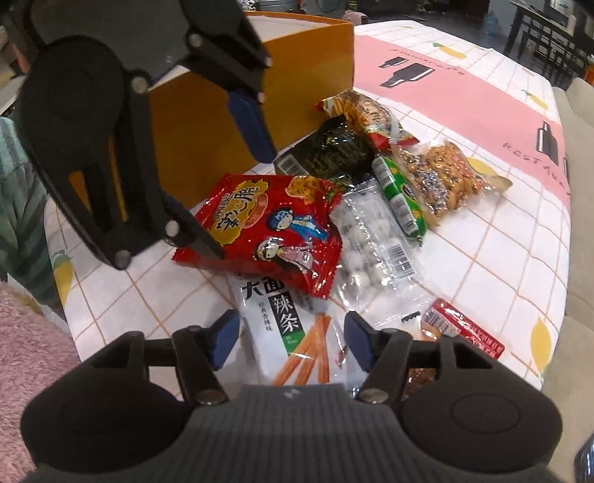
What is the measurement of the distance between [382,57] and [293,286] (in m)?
0.49

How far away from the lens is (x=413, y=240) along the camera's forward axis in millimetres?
200

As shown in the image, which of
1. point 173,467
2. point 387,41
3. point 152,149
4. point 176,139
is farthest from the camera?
point 387,41

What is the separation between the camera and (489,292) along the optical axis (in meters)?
0.17

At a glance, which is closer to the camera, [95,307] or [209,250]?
[209,250]

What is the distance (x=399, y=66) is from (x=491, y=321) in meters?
0.44

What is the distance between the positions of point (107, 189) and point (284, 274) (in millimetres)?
109

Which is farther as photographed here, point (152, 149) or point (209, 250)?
point (209, 250)

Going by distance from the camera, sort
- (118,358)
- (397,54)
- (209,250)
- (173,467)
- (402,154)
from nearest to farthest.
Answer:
(173,467) → (118,358) → (209,250) → (402,154) → (397,54)

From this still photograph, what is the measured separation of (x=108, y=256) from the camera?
8.3cm

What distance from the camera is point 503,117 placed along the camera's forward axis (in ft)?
0.98

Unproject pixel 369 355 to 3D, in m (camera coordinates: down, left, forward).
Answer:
(0.040, -0.030, 0.101)

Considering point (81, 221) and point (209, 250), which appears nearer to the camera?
point (81, 221)

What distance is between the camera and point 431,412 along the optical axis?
4.5 centimetres

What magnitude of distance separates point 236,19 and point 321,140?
12.6 cm

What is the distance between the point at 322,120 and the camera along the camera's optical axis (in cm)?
27.5

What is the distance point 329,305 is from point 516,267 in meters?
0.17

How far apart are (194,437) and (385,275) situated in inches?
6.60

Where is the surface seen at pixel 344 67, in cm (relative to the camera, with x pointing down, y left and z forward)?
(-19.0, -5.2, 23.8)

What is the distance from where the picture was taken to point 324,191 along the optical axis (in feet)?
0.59

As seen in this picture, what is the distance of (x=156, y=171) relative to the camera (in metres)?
0.10

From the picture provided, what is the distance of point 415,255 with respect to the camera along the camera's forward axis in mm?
193

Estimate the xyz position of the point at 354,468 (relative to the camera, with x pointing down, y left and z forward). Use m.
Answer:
(0.034, -0.010, 0.033)
